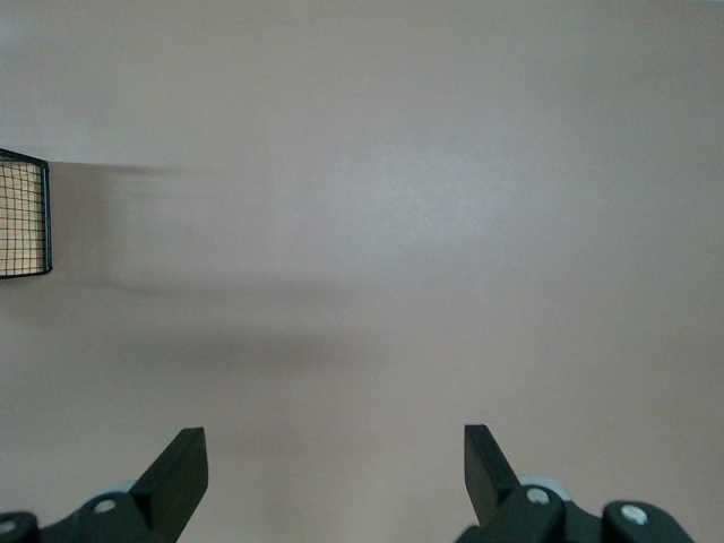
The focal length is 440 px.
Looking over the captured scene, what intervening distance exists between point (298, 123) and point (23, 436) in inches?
23.89

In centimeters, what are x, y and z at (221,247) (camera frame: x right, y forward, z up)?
(-20.3, 61.9, 3.7)

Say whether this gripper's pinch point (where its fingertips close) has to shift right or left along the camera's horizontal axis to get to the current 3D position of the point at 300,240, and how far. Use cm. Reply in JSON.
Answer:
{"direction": "left", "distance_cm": 8.0}

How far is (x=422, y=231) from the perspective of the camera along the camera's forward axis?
619mm

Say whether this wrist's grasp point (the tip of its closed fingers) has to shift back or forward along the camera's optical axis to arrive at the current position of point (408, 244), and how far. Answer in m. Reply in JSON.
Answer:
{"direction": "forward", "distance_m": 0.456}

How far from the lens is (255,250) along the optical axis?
61.9 centimetres

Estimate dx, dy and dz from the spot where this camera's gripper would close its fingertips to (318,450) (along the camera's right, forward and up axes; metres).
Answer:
(-0.058, 0.479, -0.202)

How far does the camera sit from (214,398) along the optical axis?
636 mm

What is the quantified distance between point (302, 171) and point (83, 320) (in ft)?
1.255

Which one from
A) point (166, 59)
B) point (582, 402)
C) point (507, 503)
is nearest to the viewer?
point (507, 503)

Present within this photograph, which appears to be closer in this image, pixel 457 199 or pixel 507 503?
pixel 507 503

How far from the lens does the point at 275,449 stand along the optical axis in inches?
25.29

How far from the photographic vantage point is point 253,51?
59.8cm

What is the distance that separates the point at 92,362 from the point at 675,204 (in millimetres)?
870

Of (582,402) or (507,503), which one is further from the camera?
(582,402)

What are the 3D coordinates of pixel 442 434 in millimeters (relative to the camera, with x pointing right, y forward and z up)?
(115, 642, -238)

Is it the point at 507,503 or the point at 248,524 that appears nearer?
the point at 507,503

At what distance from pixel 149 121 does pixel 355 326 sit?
1.331ft

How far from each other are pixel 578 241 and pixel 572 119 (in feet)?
0.561

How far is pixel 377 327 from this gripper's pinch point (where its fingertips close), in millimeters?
466

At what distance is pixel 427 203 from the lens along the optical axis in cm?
61.6

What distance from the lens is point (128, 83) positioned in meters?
0.600

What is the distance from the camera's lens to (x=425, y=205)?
24.25 inches

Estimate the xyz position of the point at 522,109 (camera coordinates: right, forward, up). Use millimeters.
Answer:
(219, 606, 229)

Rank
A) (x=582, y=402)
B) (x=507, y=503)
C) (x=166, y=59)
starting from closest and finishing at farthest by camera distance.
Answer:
(x=507, y=503)
(x=166, y=59)
(x=582, y=402)

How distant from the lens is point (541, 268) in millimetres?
624

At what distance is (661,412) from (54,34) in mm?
1016
